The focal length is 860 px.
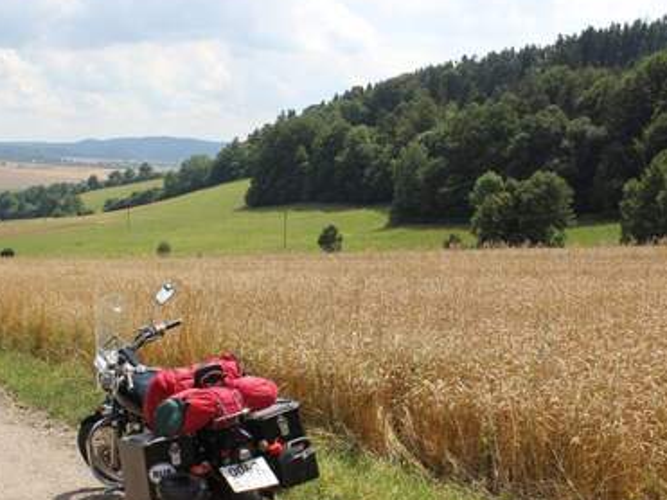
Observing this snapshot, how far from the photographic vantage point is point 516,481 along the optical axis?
7.09 meters

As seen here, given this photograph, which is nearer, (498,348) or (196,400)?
(196,400)

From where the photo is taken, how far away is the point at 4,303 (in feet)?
60.2

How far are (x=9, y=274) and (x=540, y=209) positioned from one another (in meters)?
50.1

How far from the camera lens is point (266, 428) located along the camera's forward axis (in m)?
5.98

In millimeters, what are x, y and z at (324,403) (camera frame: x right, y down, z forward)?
(-102, 1621, 9134)

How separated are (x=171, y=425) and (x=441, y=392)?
288cm

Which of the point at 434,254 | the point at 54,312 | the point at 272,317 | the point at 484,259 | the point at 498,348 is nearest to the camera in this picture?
the point at 498,348

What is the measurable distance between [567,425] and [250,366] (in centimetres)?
450

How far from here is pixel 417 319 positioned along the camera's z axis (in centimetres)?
1106

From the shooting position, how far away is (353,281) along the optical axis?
18.0m

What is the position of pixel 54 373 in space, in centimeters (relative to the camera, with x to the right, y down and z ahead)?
(-451, 200, 1365)

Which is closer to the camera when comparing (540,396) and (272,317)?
(540,396)

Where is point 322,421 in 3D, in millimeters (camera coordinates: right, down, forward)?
(-120, 1801, 9089)

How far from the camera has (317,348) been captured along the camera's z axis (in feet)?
31.7

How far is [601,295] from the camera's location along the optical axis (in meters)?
14.1

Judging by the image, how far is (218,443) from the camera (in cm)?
582

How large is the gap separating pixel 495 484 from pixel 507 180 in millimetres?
73883

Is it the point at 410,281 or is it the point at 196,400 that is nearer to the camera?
the point at 196,400

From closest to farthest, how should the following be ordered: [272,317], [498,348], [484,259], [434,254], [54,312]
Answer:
[498,348], [272,317], [54,312], [484,259], [434,254]

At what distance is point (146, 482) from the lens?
227 inches

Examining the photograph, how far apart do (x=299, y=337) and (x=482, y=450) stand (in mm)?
3354

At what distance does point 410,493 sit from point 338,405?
2.14 metres
